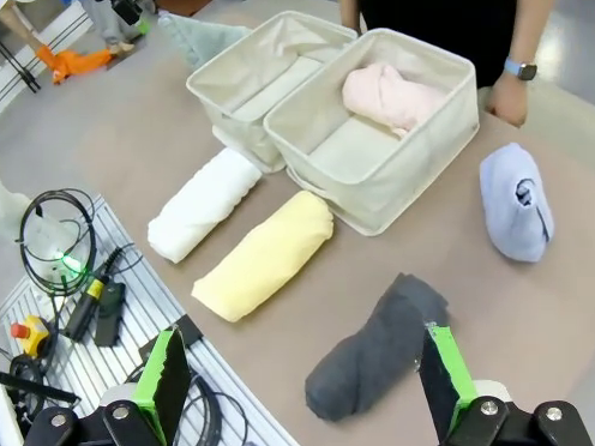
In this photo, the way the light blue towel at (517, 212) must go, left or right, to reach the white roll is left.
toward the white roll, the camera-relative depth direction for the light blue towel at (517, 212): farther
